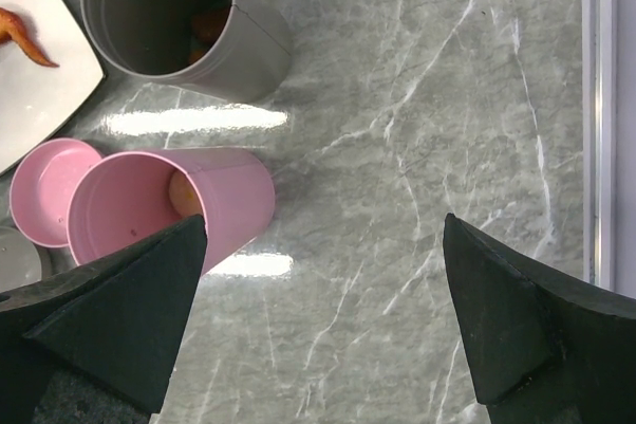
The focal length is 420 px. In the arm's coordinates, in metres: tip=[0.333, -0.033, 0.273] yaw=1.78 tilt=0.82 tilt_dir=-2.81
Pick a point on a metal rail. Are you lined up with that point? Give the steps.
Metal rail: pixel (593, 102)
Spot straight below the gripper: (371, 176)
Offset right in the image ~ 0.204 m
Offset up in the image ~ 0.070 m
Image right, in the arm's axes = (cos(yaw), sin(yaw)) = (cos(1.78), sin(1.78)) = (-0.208, 0.978)
Image up, in the arm's axes = (-sin(yaw), cos(yaw)) = (-0.978, -0.208)
Move = offset right * image right + offset up * image up = 0.204 * (-0.208, 0.978) + 0.070 * (-0.978, -0.208) = (-0.111, 0.185) m
New position = tip + move = (0.333, -0.033) + (-0.111, 0.185) = (0.222, 0.152) m
Distance to move = sqrt((-0.111)**2 + 0.185**2) = 0.216 m
Lined up (within 0.02 m)? 0.216 >= 0.02, so no
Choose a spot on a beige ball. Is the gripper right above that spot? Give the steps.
Beige ball: pixel (183, 197)
Spot straight below the gripper: (371, 176)
Offset right in the image ~ -0.186 m
Offset up in the image ~ -0.021 m
Image right, in the arm's axes = (cos(yaw), sin(yaw)) = (cos(1.78), sin(1.78)) = (-0.208, 0.978)
Image up, in the arm's axes = (-sin(yaw), cos(yaw)) = (-0.978, -0.208)
Move = offset right * image right + offset up * image up = -0.186 * (-0.208, 0.978) + (-0.021) * (-0.978, -0.208) = (0.059, -0.178) m
New position = tip + move = (0.333, -0.033) + (0.059, -0.178) = (0.392, -0.211) m
Distance to move = sqrt(0.059**2 + (-0.178)**2) = 0.188 m
Lined up (within 0.02 m)? 0.188 >= 0.02, so no
